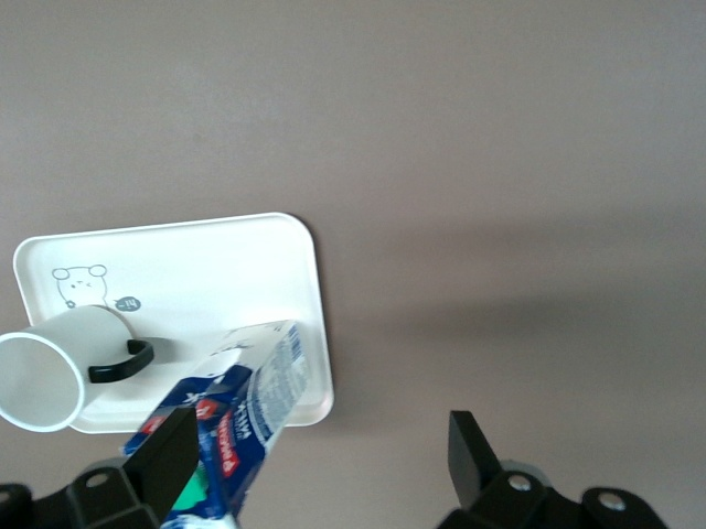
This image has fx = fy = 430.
(1) Should the gripper head left in the camera's view if it wants to get sideways closer to the cup?
Solution: yes
(2) Suppose a robot must pull the tray seen at x=184, y=281, not push it, so it ends up further off-centre in the image. Which side of the tray seen at x=184, y=281 should the gripper hold, right or left?
Solution: left
(3) To put the black loop handle dead centre, is aiming the camera a bit more to the left the correct fix?
Solution: yes
(4) As the wrist camera sees it, which direction, right or left, brings the gripper toward contact with the black loop handle?
Solution: left
